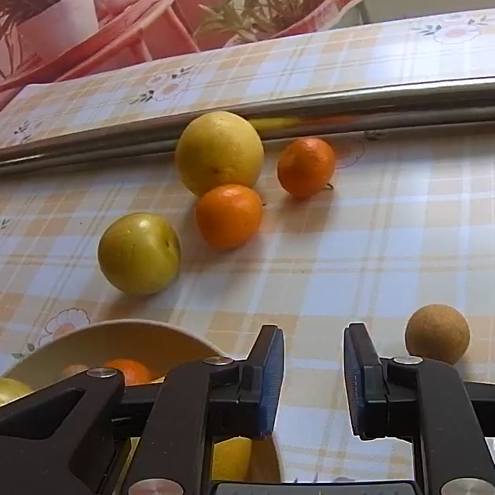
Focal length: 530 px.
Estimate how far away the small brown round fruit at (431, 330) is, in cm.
22.0
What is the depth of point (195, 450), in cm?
6.8
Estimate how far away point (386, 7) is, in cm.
136.6
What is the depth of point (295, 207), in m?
0.32
